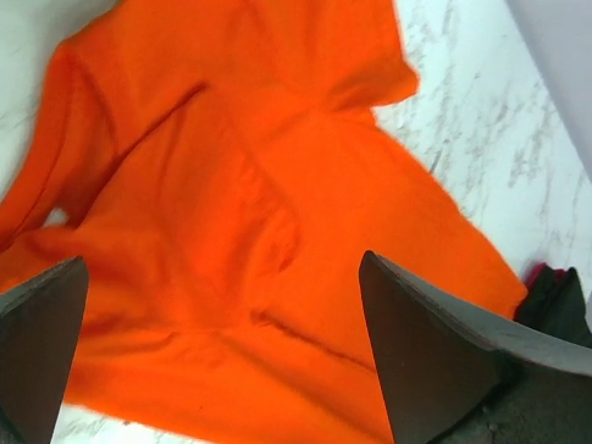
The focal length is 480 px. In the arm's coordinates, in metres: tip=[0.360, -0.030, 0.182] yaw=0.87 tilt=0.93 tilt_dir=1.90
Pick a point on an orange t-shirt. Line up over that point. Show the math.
Orange t-shirt: pixel (221, 168)
Spot straight below the gripper: (69, 211)
Error right in the image ~ 0.106 m
Error up in the image ~ 0.022 m
Image right, in the arm's axes = (cos(yaw), sin(yaw)) = (cos(0.87), sin(0.87)) = (0.645, 0.764)
Image up, in the arm's axes = (-sin(yaw), cos(yaw)) = (-0.764, 0.645)
Move = error right * image right + error up * image up = 0.106 * (0.645, 0.764) + 0.022 * (-0.764, 0.645) = (0.052, 0.095) m
Goal = tip + move = (0.360, -0.030) + (0.052, 0.095) = (0.412, 0.065) m
Distance to move = sqrt(0.052**2 + 0.095**2) = 0.108 m
Lined up before moving (within 0.02 m)? 0.108 >= 0.02, so no
